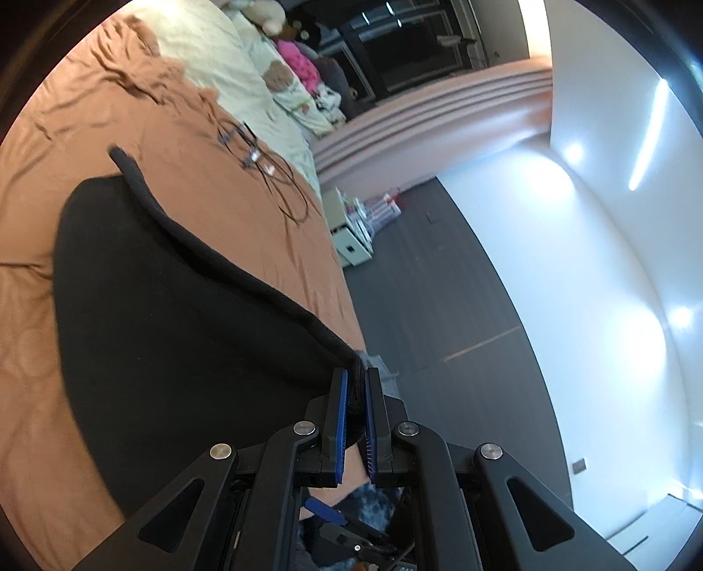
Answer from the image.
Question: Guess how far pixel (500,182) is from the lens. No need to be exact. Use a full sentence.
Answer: Pixel (500,182) is at a depth of 168 centimeters.

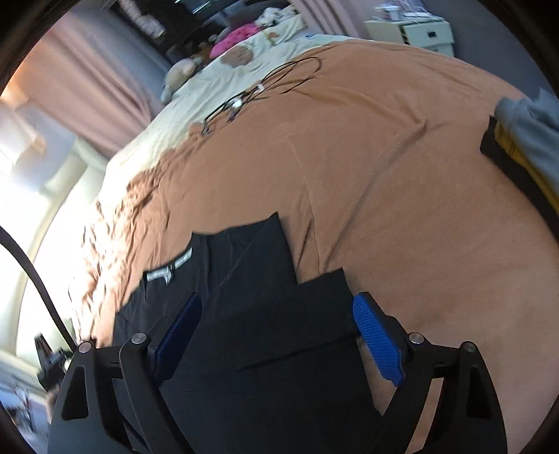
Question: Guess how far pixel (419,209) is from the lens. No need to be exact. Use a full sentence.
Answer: Pixel (419,209) is at a depth of 17 centimeters.

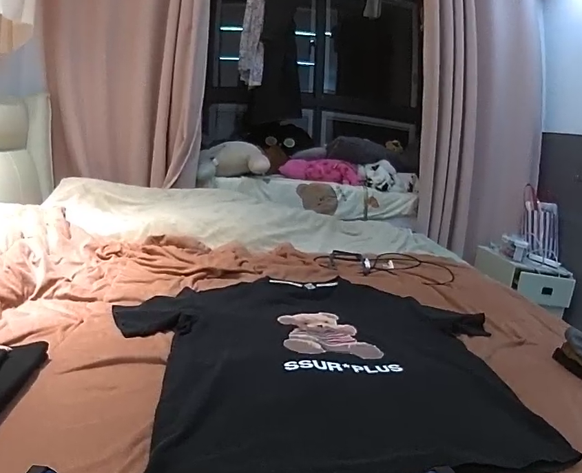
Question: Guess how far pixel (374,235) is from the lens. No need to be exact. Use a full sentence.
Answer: Pixel (374,235) is at a depth of 168 centimeters.

